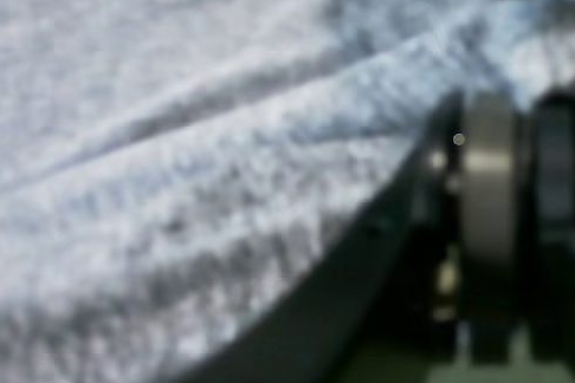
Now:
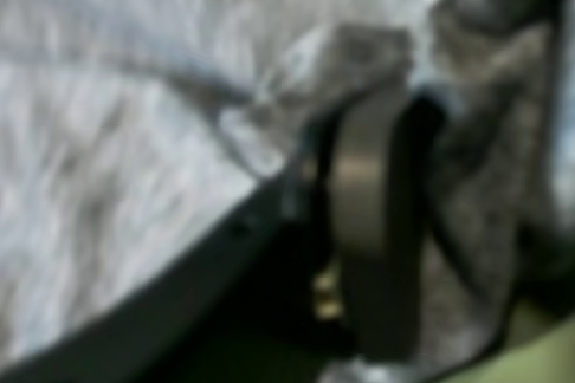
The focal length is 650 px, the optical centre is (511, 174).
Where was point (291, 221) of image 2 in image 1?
on the gripper
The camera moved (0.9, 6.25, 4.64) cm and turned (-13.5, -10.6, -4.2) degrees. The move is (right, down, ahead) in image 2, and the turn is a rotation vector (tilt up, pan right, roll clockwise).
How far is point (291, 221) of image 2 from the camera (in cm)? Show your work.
In image 1: it moves with the camera, so can't triangulate
Depth by eye ≈ 8.3 cm
